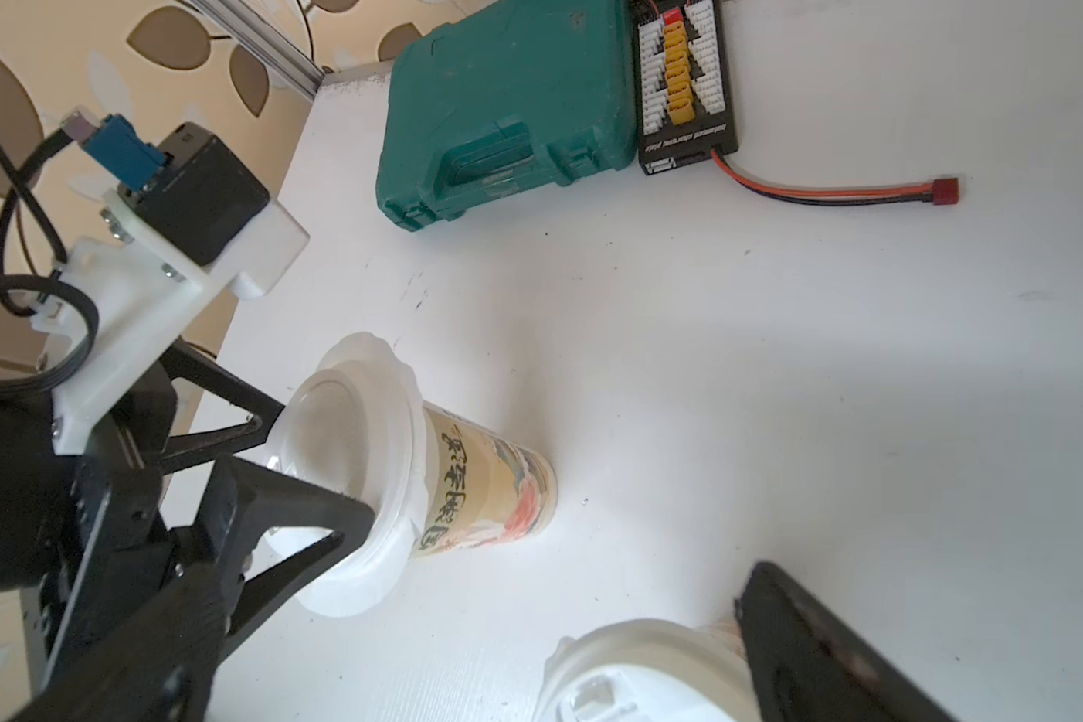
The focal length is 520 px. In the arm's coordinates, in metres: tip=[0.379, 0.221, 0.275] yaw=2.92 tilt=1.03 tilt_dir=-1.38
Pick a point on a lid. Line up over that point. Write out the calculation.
Lid: pixel (648, 691)
Where the gripper would land: (729, 577)
Gap right in the picture ≈ 0.005 m (as if seen from straight overhead; perspective puts the point's pixel left of the landing spot)
Gap up in the picture ≈ -0.025 m
Picture right, in the arm's axes = (cos(yaw), sin(yaw)) = (cos(2.92), sin(2.92)) = (-0.976, 0.220)
Picture up, in the arm's axes = (-sin(yaw), cos(yaw)) = (-0.220, -0.976)
Move = gap right · picture right + gap up · picture up = 0.005 · (-0.976, 0.220) + (-0.025) · (-0.220, -0.976) = (0.001, 0.026) m
Goal = tip + move = (0.379, 0.221) + (0.001, 0.026) = (0.380, 0.247) m
Length of the move = √(0.001² + 0.026²) = 0.026 m
Lined up before the move (within 0.02 m)? 0.026 ≥ 0.02, so no
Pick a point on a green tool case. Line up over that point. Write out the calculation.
Green tool case: pixel (514, 89)
Where the gripper would land: (729, 577)
Gap right in the picture ≈ -0.095 m
Gap up in the picture ≈ 0.348 m
Picture right, in the arm's axes = (cos(yaw), sin(yaw)) = (cos(2.92), sin(2.92)) = (-0.976, 0.220)
Picture up, in the arm's axes = (-sin(yaw), cos(yaw)) = (-0.220, -0.976)
Move = gap right · picture right + gap up · picture up = -0.095 · (-0.976, 0.220) + 0.348 · (-0.220, -0.976) = (0.016, -0.361) m
Goal = tip + move = (0.379, 0.221) + (0.016, -0.361) = (0.395, -0.140) m
Length of the move = √(0.016² + (-0.361)²) = 0.361 m
Lined up before the move (within 0.02 m)? 0.361 ≥ 0.02, so no
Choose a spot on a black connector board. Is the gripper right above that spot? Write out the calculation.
Black connector board: pixel (673, 144)
Where the gripper would land: (729, 577)
Gap right in the picture ≈ 0.015 m (as if seen from straight overhead; perspective puts the point's pixel left of the landing spot)
Gap up in the picture ≈ 0.271 m
Picture right, in the arm's axes = (cos(yaw), sin(yaw)) = (cos(2.92), sin(2.92)) = (-0.976, 0.220)
Picture up, in the arm's axes = (-sin(yaw), cos(yaw)) = (-0.220, -0.976)
Move = gap right · picture right + gap up · picture up = 0.015 · (-0.976, 0.220) + 0.271 · (-0.220, -0.976) = (-0.074, -0.261) m
Goal = tip + move = (0.379, 0.221) + (-0.074, -0.261) = (0.305, -0.040) m
Length of the move = √((-0.074)² + (-0.261)²) = 0.271 m
Lined up (within 0.02 m)? 0.271 ≥ 0.02, so no
